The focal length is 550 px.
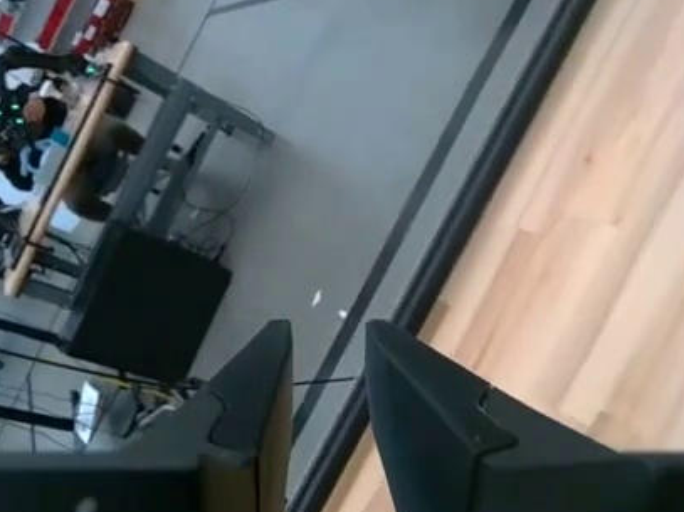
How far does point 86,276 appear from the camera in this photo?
235.1cm

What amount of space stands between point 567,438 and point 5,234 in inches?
122.91

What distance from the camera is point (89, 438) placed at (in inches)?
109.07

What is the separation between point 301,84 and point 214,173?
783 millimetres

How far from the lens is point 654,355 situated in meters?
0.336

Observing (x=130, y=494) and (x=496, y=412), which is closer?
(x=130, y=494)

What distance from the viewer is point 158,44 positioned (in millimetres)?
4863

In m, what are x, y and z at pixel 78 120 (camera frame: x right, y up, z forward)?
(-1.199, 0.619, 2.345)

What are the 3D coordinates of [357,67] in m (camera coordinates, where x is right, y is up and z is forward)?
(0.061, 0.845, 2.457)

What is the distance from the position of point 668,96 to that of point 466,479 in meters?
0.410

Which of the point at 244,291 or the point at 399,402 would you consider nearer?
the point at 399,402

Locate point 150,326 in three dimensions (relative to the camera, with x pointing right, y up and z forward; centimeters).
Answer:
(-85.9, -31.6, 235.5)

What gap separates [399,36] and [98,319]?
1744mm

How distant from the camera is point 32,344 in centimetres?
277.3

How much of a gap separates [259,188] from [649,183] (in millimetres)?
2422

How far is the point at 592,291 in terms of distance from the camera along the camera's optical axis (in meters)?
0.376

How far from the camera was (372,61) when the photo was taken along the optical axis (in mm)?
2379

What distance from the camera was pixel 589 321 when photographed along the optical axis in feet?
1.214

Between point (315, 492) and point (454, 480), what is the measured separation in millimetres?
438

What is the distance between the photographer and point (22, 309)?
273.2 cm

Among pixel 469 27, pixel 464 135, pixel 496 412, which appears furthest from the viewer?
pixel 469 27

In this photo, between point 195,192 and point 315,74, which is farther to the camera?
point 195,192

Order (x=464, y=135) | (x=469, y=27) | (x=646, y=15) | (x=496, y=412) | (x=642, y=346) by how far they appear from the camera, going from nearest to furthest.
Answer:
(x=496, y=412)
(x=642, y=346)
(x=646, y=15)
(x=464, y=135)
(x=469, y=27)
